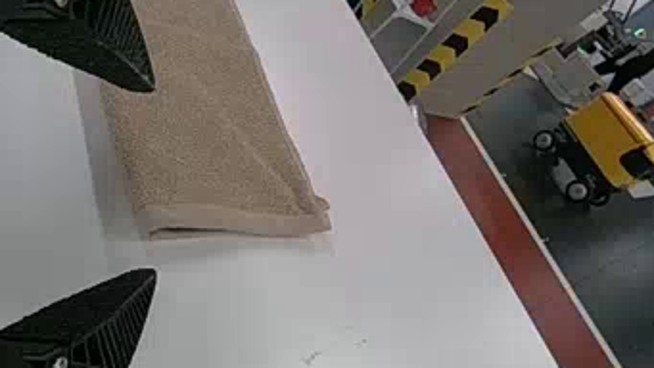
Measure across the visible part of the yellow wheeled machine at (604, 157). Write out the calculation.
True size ≈ 74.8 cm
Edge pixels: (577, 111), (623, 189)
Size in pixels = √((623 − 577)² + (189 − 111)²) = 91 px
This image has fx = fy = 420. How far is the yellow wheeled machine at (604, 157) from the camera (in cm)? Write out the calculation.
Depth = focal length × true size ÷ size in pixels = 420 × 74.8 ÷ 91 = 345.2 cm
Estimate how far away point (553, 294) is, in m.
2.50
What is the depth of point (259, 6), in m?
0.51
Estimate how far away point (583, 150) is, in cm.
366.0
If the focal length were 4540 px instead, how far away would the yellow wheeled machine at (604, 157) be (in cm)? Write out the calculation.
Depth = focal length × true size ÷ size in pixels = 4540 × 74.8 ÷ 91 = 3731.8 cm
